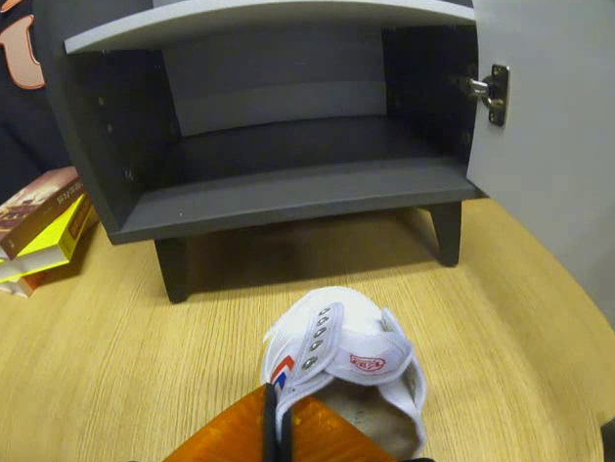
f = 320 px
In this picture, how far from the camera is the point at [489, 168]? It's roughly 244 millimeters from the lens.
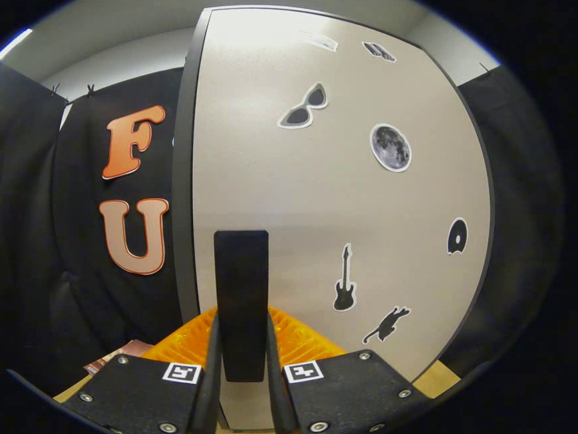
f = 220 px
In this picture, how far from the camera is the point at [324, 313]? It's roughly 154 millimeters from the lens.
